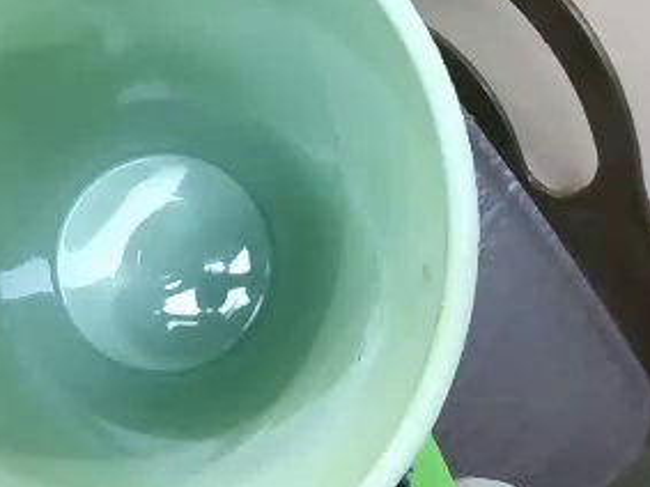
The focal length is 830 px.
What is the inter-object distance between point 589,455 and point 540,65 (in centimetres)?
12.3

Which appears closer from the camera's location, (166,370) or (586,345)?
(166,370)

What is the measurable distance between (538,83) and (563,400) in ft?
0.323

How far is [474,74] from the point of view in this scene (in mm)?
251

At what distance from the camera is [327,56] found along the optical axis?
10.6cm

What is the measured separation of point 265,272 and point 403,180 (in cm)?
10.9

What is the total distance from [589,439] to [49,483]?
0.182 metres

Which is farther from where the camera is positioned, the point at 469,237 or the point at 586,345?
the point at 586,345

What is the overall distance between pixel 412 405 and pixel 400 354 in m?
0.012

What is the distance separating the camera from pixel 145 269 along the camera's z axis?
0.202 meters

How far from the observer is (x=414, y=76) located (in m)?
0.083

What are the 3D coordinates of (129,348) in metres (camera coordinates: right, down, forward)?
(-0.048, 0.026, 0.202)

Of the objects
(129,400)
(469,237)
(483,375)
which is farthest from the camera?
(483,375)

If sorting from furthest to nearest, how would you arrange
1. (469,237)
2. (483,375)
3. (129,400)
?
(483,375), (129,400), (469,237)

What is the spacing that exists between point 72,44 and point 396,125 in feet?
0.199

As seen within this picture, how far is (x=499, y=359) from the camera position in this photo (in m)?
0.248

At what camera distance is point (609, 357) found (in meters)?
0.253

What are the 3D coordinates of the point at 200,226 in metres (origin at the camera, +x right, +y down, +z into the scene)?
(-0.030, -0.004, 0.202)

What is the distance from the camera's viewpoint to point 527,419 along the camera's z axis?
24.9cm

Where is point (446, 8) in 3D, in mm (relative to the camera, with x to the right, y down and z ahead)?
(40, -73, 255)

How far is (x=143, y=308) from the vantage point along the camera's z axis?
0.202m

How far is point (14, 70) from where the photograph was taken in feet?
0.412

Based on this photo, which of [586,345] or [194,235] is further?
[586,345]
